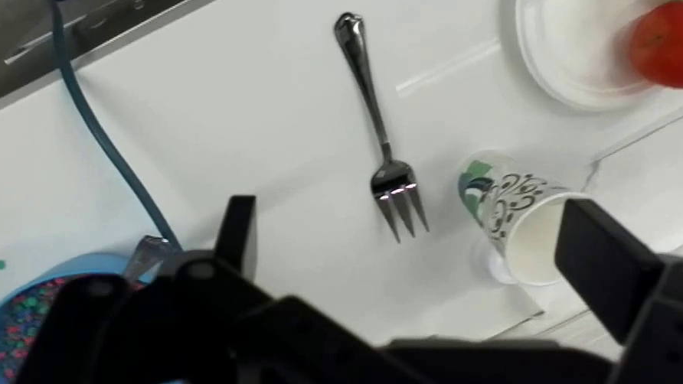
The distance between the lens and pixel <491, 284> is 653 mm.
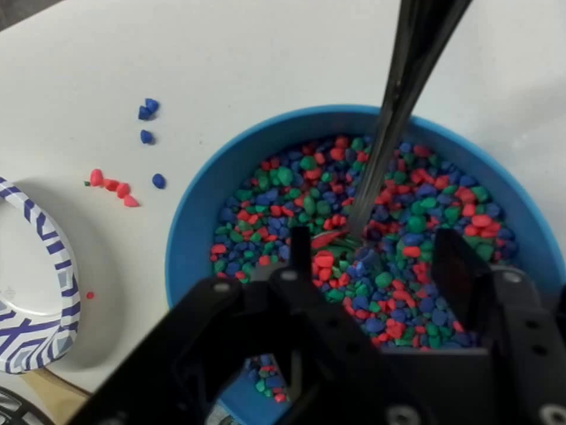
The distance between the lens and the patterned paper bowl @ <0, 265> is 349 mm.
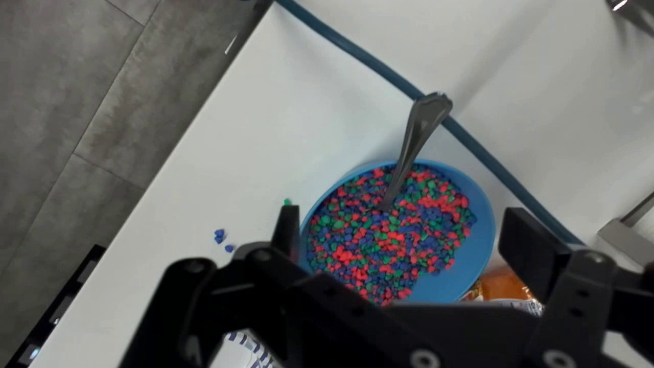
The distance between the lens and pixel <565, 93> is 352 mm.
